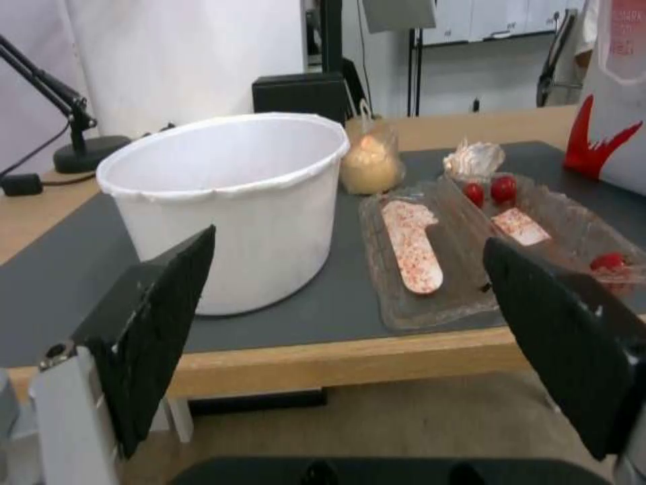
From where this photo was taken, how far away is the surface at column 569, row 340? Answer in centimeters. 8.5 centimetres.
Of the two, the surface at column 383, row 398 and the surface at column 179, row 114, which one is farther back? The surface at column 383, row 398.
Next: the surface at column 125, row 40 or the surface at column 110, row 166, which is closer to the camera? The surface at column 110, row 166.
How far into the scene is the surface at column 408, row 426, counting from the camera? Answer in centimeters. 113.0 centimetres.
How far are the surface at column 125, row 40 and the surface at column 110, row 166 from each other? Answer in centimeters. 65.4 centimetres.
